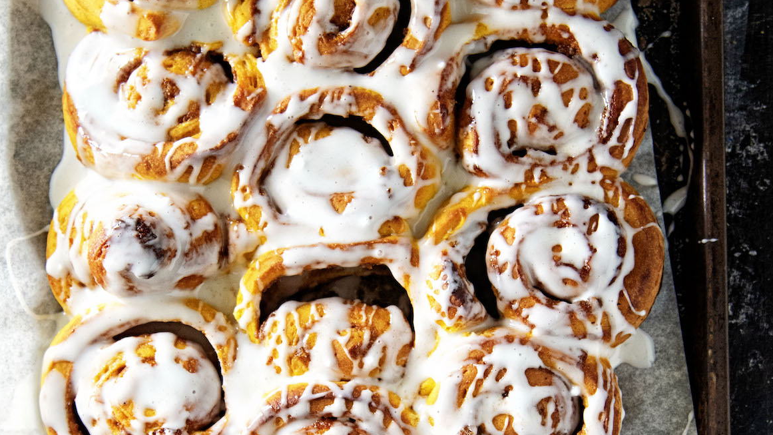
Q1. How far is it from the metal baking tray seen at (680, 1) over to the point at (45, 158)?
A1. ~249 millimetres

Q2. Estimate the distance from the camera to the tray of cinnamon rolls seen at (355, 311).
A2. ~570 millimetres

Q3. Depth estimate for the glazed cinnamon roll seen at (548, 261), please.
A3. ~564 millimetres

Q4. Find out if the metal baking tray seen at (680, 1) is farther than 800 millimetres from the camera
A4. no

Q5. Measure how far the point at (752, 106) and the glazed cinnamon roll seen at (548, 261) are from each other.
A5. ~136 millimetres

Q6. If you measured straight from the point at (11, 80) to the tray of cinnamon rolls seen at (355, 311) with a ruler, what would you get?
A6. ~163 millimetres

